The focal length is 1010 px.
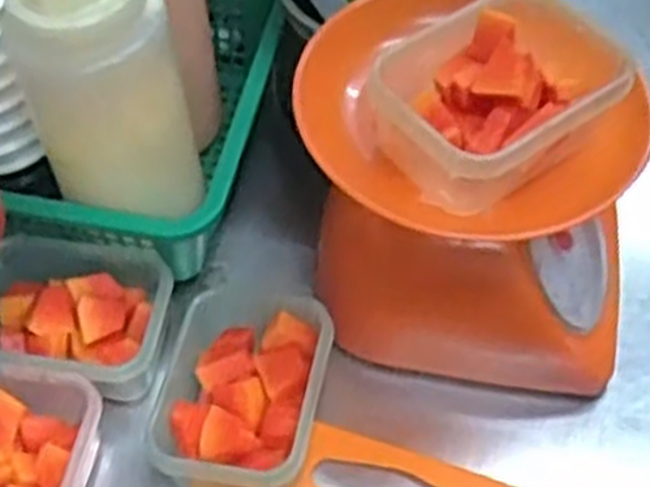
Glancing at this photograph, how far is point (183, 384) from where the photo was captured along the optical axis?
522 millimetres

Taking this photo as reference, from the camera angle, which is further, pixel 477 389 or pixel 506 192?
pixel 477 389

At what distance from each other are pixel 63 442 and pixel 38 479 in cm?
2.2

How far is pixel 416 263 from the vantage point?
503 millimetres

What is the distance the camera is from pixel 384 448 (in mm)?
534

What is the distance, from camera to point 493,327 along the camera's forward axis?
1.709 ft

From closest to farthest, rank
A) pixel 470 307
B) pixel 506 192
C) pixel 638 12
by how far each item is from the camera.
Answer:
pixel 506 192 < pixel 470 307 < pixel 638 12

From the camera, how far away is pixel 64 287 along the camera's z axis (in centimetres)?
55.7

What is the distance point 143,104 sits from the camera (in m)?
0.516

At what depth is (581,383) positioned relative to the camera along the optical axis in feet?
1.802

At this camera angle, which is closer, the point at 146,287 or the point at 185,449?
the point at 185,449

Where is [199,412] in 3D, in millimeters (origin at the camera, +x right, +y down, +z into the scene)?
(-63, 85, 509)

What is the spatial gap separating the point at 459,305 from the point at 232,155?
15.0cm

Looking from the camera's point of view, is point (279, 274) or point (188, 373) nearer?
point (188, 373)

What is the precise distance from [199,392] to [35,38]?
196mm

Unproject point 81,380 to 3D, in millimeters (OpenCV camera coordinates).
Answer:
(-125, 71, 516)

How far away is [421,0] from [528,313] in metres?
0.167

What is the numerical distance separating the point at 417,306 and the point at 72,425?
0.190 metres

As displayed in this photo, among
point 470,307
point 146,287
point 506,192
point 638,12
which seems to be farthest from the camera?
point 638,12

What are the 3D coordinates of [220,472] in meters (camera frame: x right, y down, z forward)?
(-0.050, 0.109, 0.480)

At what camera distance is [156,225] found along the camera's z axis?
514 millimetres

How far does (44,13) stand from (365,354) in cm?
24.7

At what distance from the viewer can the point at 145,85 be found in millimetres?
507
